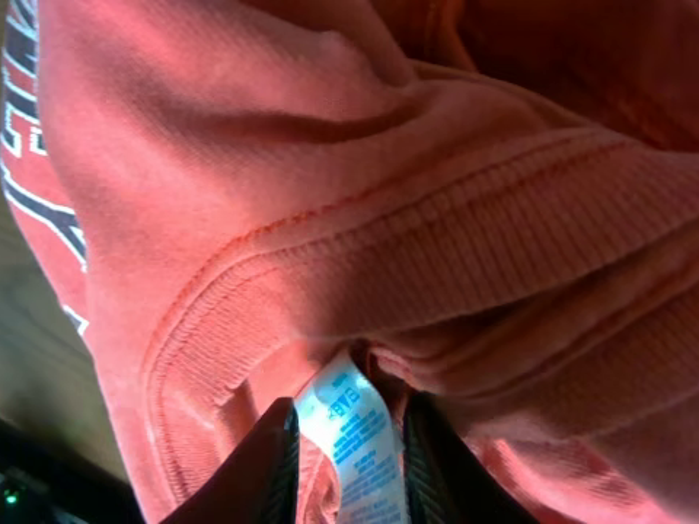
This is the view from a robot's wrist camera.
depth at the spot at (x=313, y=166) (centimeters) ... 8.0
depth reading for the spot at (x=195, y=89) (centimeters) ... 8.5
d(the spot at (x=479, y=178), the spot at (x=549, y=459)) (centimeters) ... 6.0
